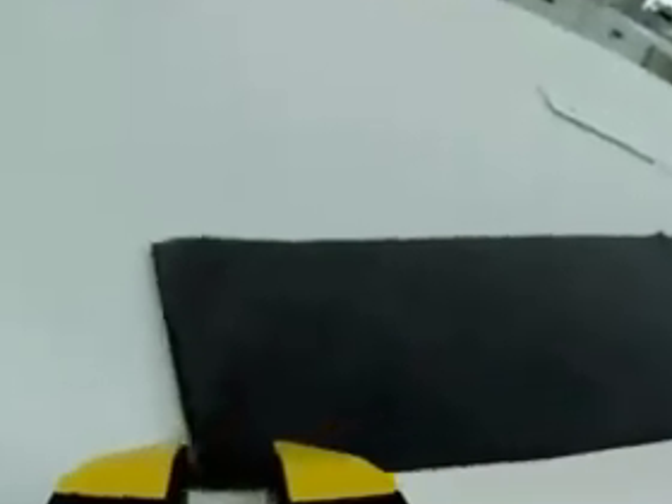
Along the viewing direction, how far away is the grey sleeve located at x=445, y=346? 177 millimeters
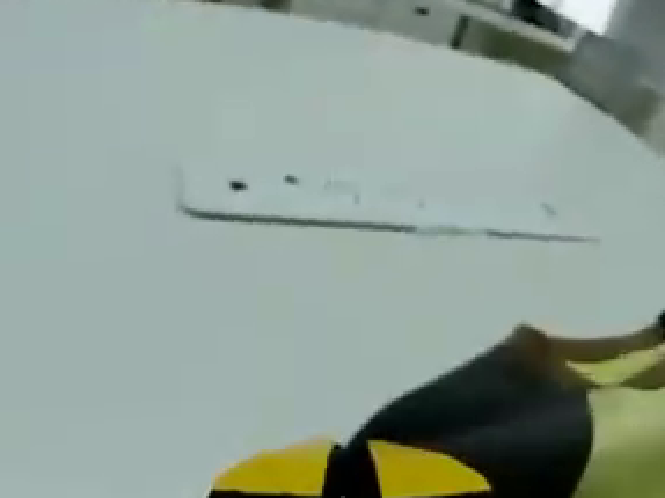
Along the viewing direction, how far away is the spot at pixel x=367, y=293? 220 millimeters
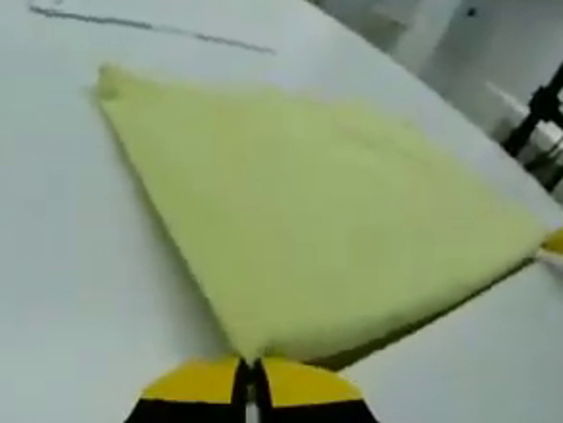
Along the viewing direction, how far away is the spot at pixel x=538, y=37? 3691 millimeters
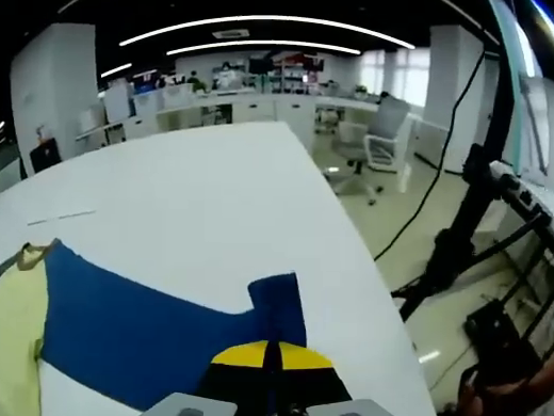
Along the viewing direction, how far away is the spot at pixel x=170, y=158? 546 millimeters
